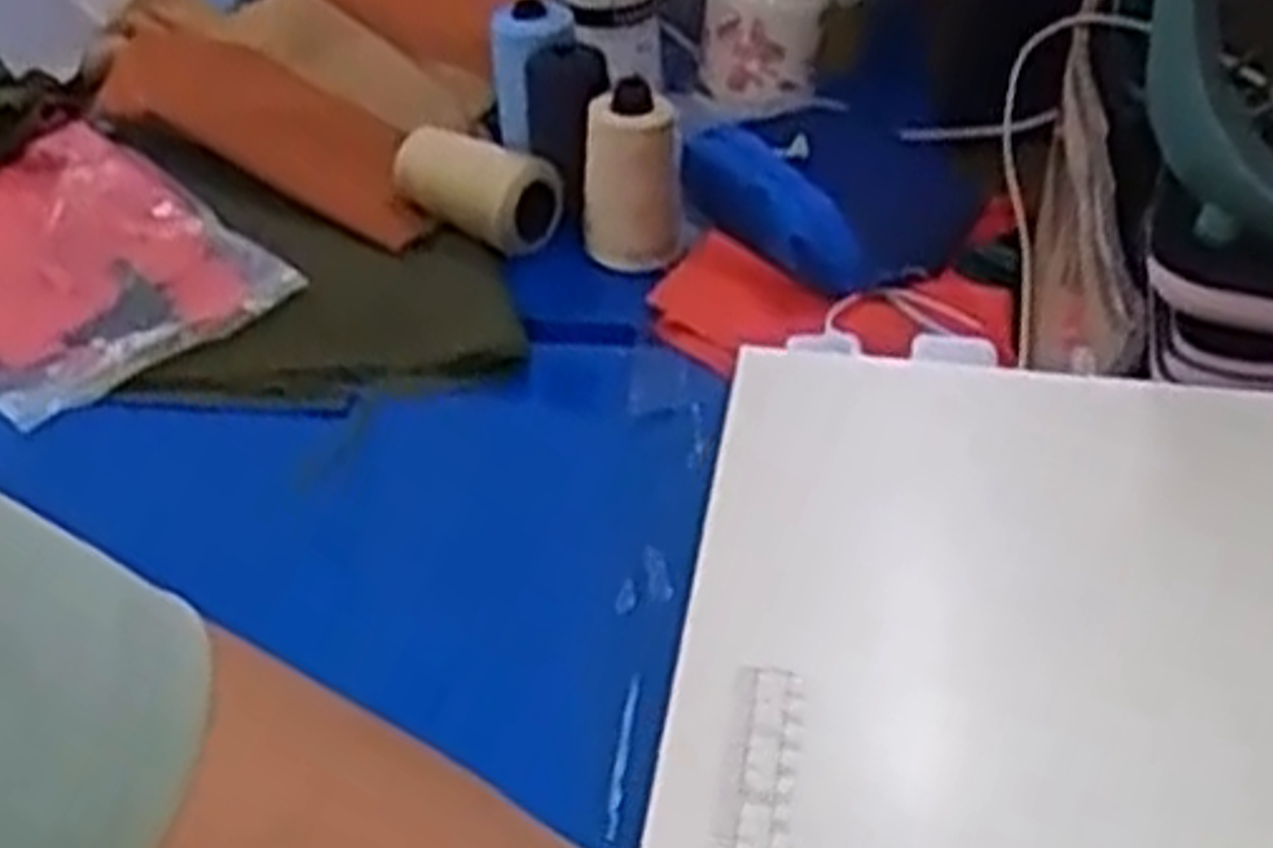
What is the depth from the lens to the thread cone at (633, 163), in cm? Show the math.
Edges: (633, 76), (633, 274)
Real size parallel to the image plane ≈ 12.9 cm
Size in the image = 274 - 76 = 198 px
Focal length ≈ 1660 px
Depth = focal length × real size / size in the image = 1660 × 12.9 / 198 = 108.2 cm
